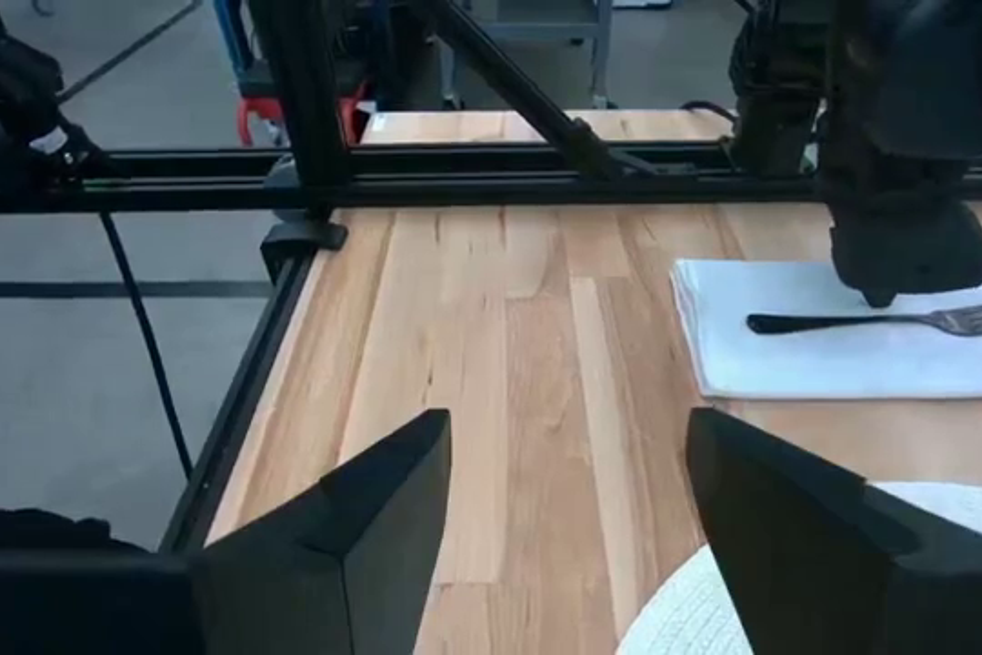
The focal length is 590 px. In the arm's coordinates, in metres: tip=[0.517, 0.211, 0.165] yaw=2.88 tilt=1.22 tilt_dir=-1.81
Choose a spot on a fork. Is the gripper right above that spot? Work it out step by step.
Fork: at (979, 319)
Spot straight below the gripper: below the image
Offset right in the image ≈ 0.275 m
Offset up in the image ≈ 0.212 m
Image right, in the arm's axes = (cos(yaw), sin(yaw)) = (cos(2.88), sin(2.88)) = (-0.966, 0.259)
Image up, in the arm's axes = (-sin(yaw), cos(yaw)) = (-0.259, -0.966)
Move = offset right × image right + offset up × image up = 0.275 × (-0.966, 0.259) + 0.212 × (-0.259, -0.966) = (-0.321, -0.134) m
Target = tip + move = (0.517, 0.211) + (-0.321, -0.134) = (0.196, 0.077) m
Distance to move = √((-0.321)² + (-0.134)²) = 0.348 m
Lined up (within 0.02 m)? 0.348 ≥ 0.02, so no
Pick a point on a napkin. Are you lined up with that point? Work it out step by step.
Napkin: at (862, 361)
Spot straight below the gripper: below the image
Offset right in the image ≈ 0.188 m
Offset up in the image ≈ 0.179 m
Image right, in the arm's axes = (cos(yaw), sin(yaw)) = (cos(2.88), sin(2.88)) = (-0.966, 0.259)
Image up, in the arm's axes = (-sin(yaw), cos(yaw)) = (-0.259, -0.966)
Move = offset right × image right + offset up × image up = 0.188 × (-0.966, 0.259) + 0.179 × (-0.259, -0.966) = (-0.228, -0.124) m
Target = tip + move = (0.517, 0.211) + (-0.228, -0.124) = (0.289, 0.087) m
Distance to move = √((-0.228)² + (-0.124)²) = 0.260 m
Lined up (within 0.02 m)? 0.260 ≥ 0.02, so no
